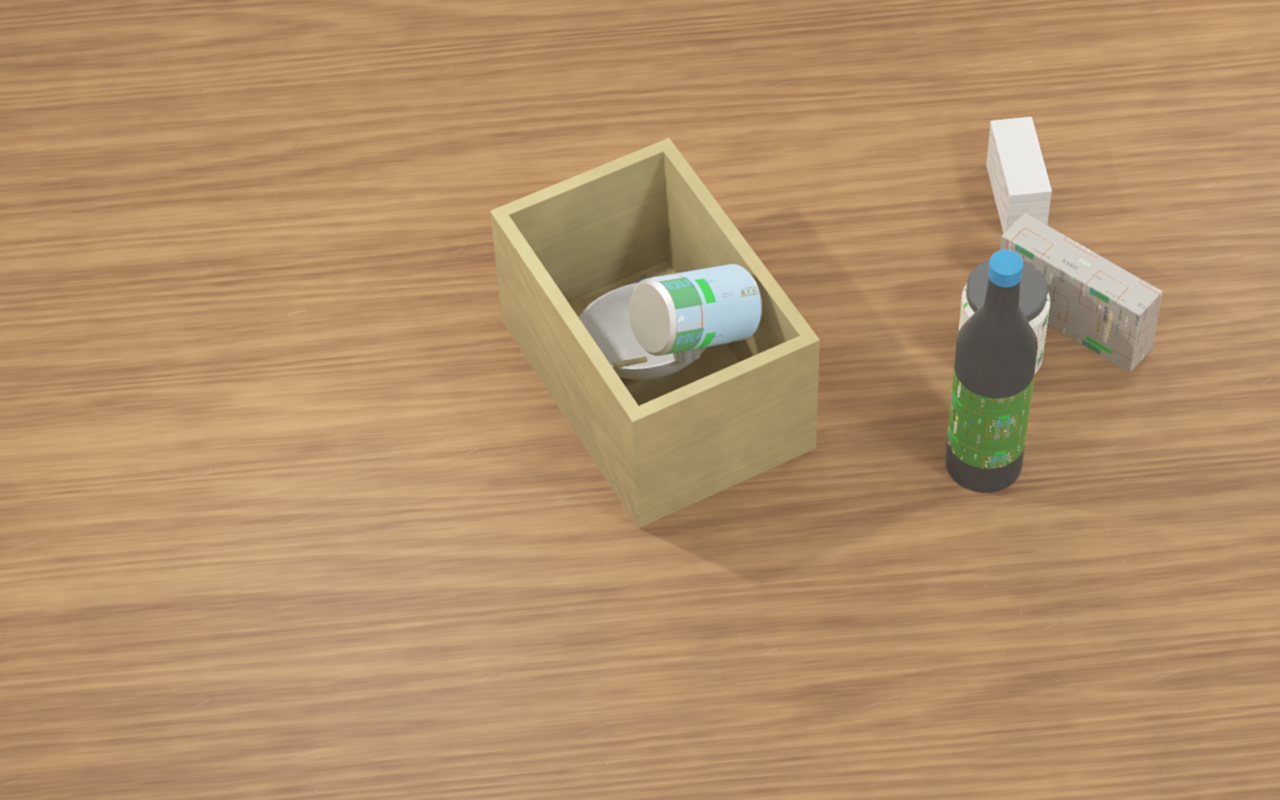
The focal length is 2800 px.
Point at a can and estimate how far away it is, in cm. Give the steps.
Pixel: (695, 309)
Endpoints: (630, 321), (760, 298)
Size in the image = sqrt((760 - 630)**2 + (321 - 298)**2) = 132 px
Physical size ~ 12.6 cm
Distance = focal length * physical size / size in the image = 2800 * 12.6 / 132 = 267.3 cm
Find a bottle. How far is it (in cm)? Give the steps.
Pixel: (992, 385)
Endpoints: (954, 367), (1033, 375)
Size in the image = sqrt((1033 - 954)**2 + (375 - 367)**2) = 79 px
Physical size ~ 7.3 cm
Distance = focal length * physical size / size in the image = 2800 * 7.3 / 79 = 258.7 cm
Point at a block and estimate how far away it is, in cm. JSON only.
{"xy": [1017, 171], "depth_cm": 291.1}
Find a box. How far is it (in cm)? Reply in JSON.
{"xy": [1089, 293], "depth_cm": 279.0}
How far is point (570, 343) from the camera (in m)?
2.69
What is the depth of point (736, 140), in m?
3.04
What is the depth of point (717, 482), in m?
2.74
